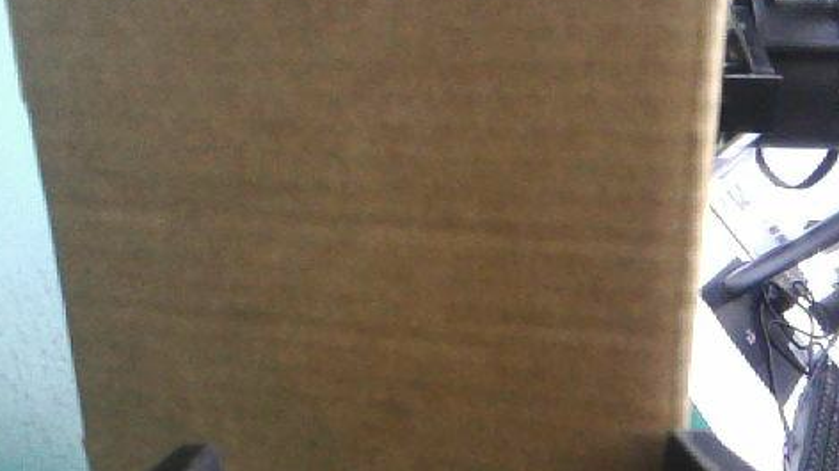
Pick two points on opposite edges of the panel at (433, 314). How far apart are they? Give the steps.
Actual span ≈ 8.9 cm
Edges: (68, 314), (692, 314)
Apparent span = 692 − 68 = 624 px
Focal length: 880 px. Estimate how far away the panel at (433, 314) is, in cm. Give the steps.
Distance from the camera = focal length × actual span / apparent span = 880 × 8.9 / 624 = 12.6 cm
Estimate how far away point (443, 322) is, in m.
0.116
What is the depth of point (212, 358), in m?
0.127
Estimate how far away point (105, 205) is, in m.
0.123
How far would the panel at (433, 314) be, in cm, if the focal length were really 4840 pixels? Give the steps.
Distance from the camera = focal length × actual span / apparent span = 4840 × 8.9 / 624 = 69.0 cm
